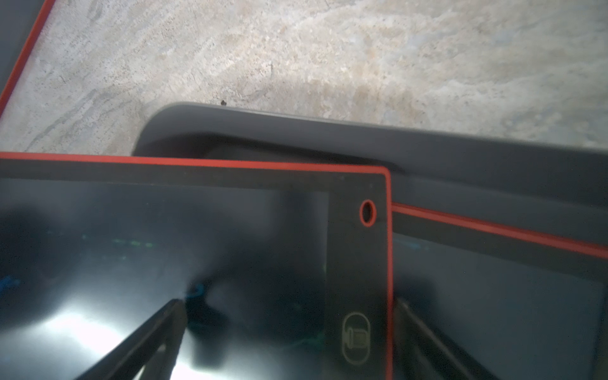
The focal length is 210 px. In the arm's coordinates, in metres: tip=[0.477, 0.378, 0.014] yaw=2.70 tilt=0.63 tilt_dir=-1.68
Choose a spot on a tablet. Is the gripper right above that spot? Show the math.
Tablet: pixel (262, 240)
Going straight down, the gripper lands at: (291, 311)
Error right in the picture ≈ -0.012 m
Error up in the picture ≈ 0.028 m
Picture right, in the arm's axes = (cos(yaw), sin(yaw)) = (cos(2.70), sin(2.70)) = (-0.904, 0.427)
Picture up, in the arm's axes = (-sin(yaw), cos(yaw)) = (-0.427, -0.904)
Move = error right × picture right + error up × picture up = -0.012 × (-0.904, 0.427) + 0.028 × (-0.427, -0.904) = (-0.001, -0.030) m
New position = tip + move = (0.477, 0.378) + (-0.001, -0.030) = (0.476, 0.348) m
Length of the move = √((-0.001)² + (-0.030)²) = 0.030 m
Lined up (within 0.02 m)? 0.030 ≥ 0.02, so no
